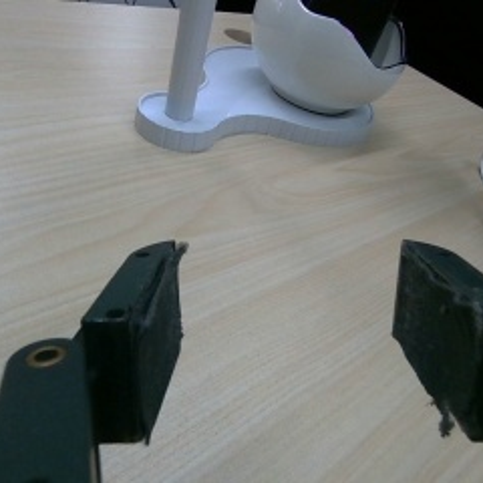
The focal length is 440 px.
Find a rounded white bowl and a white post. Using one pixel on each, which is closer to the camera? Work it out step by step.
Rounded white bowl: at (323, 75), depth: about 33.4 cm
White post: at (184, 71), depth: about 28.6 cm
Depths: 28.6 < 33.4
Closer: white post
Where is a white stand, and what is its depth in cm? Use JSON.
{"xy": [228, 105], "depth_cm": 34.2}
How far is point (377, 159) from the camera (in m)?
0.379
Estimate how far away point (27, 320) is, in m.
0.176
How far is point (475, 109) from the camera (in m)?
0.578
